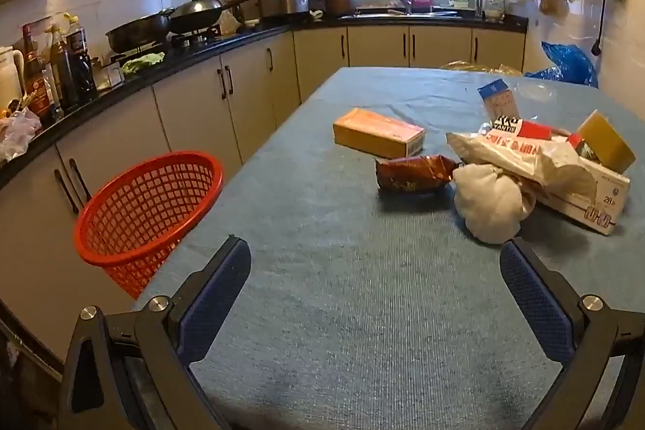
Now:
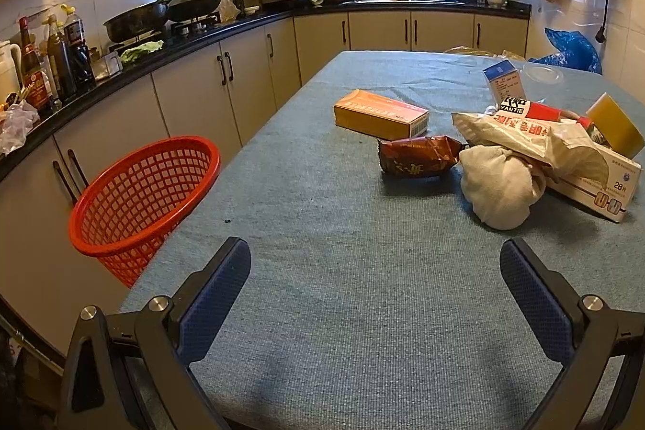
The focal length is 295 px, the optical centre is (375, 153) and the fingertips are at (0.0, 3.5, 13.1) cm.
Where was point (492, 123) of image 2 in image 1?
[484, 143]
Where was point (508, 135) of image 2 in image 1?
[499, 154]
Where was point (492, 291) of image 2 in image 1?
[483, 302]
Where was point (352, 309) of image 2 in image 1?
[351, 319]
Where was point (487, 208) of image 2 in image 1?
[479, 223]
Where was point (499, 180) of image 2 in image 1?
[490, 197]
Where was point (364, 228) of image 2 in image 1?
[362, 242]
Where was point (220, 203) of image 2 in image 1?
[224, 217]
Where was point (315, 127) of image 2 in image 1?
[315, 144]
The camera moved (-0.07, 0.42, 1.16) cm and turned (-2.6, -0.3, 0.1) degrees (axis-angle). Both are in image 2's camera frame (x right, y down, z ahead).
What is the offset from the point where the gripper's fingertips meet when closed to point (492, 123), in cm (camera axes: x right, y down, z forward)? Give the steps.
Same point in image 1: (484, 143)
Lens distortion: small
Corrected for the turn = (484, 143) rotated by (2.6, 0.3, -0.1) degrees = (486, 129)
Disparity in x = 486 - 492 = -6 px, too small to triangulate
Depth: about 20.7 cm
Right of the camera: about 8.7 cm
Down from the camera: about -2.2 cm
Offset = (right, down, depth) - fingertips = (8.7, -2.2, 20.7) - (0.0, 3.5, 13.1) = (8.7, -5.7, 7.6) cm
Between the fingers? no
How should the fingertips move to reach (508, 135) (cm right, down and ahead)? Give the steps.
Same point in image 1: (499, 154)
Lens distortion: small
Corrected for the turn = (499, 154) rotated by (2.6, 0.3, -0.1) degrees = (501, 140)
Disparity in x = 501 - 508 = -7 px, too small to triangulate
Depth: about 19.5 cm
Right of the camera: about 9.5 cm
Down from the camera: about -1.3 cm
Offset = (right, down, depth) - fingertips = (9.5, -1.3, 19.5) - (0.0, 3.5, 13.1) = (9.5, -4.8, 6.4) cm
Between the fingers? no
